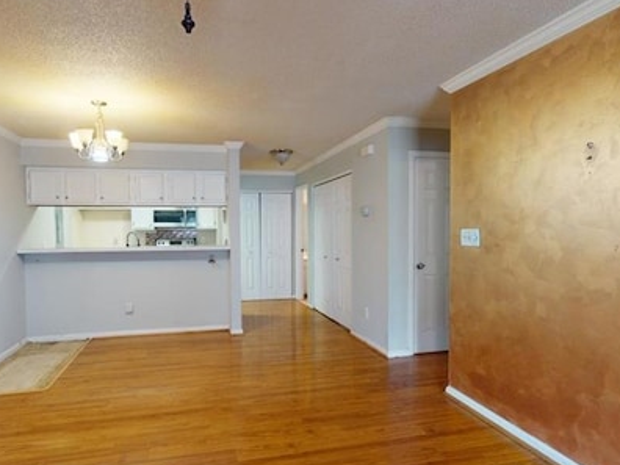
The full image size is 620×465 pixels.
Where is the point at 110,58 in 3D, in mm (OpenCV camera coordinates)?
(-1239, -1066, 2218)

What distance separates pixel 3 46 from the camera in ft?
6.53

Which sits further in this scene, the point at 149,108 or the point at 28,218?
the point at 28,218

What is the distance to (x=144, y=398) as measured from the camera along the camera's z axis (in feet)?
9.12

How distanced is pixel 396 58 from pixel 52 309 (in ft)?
14.5

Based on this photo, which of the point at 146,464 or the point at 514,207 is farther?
the point at 514,207

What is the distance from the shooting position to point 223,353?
12.7 ft

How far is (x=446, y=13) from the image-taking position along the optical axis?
2.00 meters

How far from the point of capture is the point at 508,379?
8.30 feet

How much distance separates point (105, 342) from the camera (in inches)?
163

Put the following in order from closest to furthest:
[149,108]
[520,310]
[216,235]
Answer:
[520,310] → [149,108] → [216,235]

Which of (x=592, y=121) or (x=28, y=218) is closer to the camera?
(x=592, y=121)

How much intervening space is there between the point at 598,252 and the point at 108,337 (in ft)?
15.2

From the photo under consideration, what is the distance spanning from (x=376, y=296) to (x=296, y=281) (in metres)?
2.95

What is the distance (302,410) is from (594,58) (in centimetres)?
265

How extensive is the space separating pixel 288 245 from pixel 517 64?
4824 millimetres

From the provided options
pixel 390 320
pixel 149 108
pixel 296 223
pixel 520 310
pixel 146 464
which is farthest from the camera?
pixel 296 223

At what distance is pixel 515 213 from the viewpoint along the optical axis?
249 centimetres

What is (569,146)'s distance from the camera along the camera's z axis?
2.17 metres

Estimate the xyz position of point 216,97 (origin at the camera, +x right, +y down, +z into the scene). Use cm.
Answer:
(-76, -107, 296)

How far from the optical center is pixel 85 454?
2.03 meters

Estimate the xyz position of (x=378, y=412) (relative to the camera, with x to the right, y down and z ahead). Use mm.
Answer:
(457, 1278, 2716)

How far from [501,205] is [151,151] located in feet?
12.3
